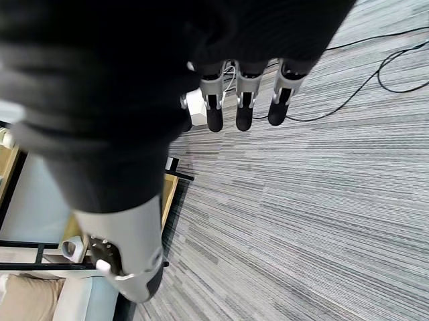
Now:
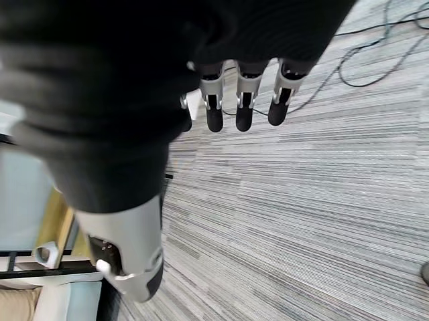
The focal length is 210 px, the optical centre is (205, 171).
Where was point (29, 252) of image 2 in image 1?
[56, 245]
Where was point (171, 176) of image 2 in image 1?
[192, 178]
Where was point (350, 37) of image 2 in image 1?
[391, 39]
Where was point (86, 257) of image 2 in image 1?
hidden
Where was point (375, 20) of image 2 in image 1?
[419, 22]
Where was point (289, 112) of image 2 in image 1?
[319, 116]
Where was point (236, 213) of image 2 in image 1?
[258, 220]
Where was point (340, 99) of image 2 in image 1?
[377, 105]
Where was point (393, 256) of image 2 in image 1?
out of view
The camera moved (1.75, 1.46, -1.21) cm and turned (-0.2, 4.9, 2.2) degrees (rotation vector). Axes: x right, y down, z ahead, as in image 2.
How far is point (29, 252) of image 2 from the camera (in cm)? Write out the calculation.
In image 1: (56, 245)
Lens distortion: small
With the camera's turn undone = (56, 245) rotated by (0.2, -4.9, -2.2) degrees = (31, 256)
Shift in y = 256 − 252 = 4 px, too small to triangulate
Estimated depth ≈ 107.3 cm
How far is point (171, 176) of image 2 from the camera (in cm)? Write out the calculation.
In image 1: (192, 178)
Lens distortion: small
With the camera's turn undone = (192, 178) rotated by (0.2, -4.9, -2.2) degrees = (174, 178)
Shift in x = 174 − 171 = 3 px, too small to triangulate
Estimated depth ≈ 129.2 cm
